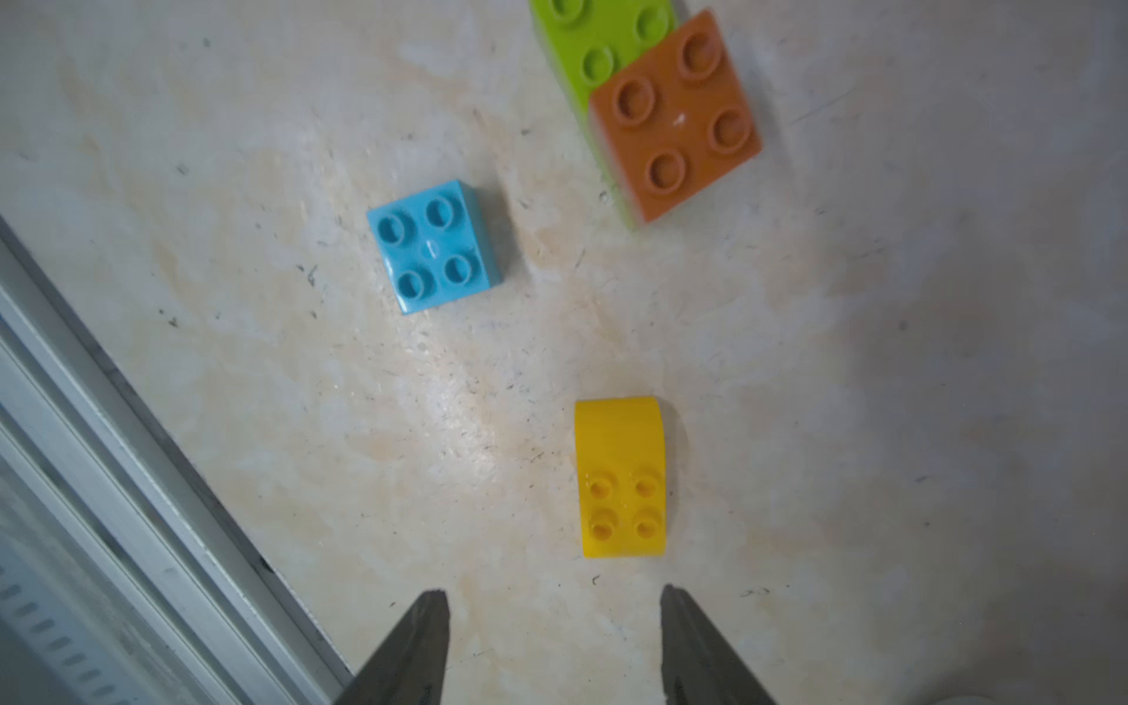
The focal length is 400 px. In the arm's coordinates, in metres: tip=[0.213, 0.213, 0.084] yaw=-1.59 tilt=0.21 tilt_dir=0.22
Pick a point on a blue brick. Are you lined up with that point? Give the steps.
Blue brick: at (432, 238)
Spot straight below the gripper: (567, 456)
Gap right in the image ≈ -0.042 m
Gap up in the image ≈ 0.077 m
Image right, in the arm's axes = (cos(yaw), sin(yaw)) = (cos(-1.59), sin(-1.59)) = (-0.019, -1.000)
Image up, in the arm's axes = (-sin(yaw), cos(yaw)) = (1.000, -0.019)
Move = gap right · image right + gap up · image up = -0.042 · (-0.019, -1.000) + 0.077 · (1.000, -0.019) = (0.078, 0.041) m
Goal = tip + move = (0.213, 0.213) + (0.078, 0.041) = (0.291, 0.254) m
Length of the move = √(0.078² + 0.041²) = 0.088 m
Lined up (within 0.02 m)? 0.088 ≥ 0.02, so no
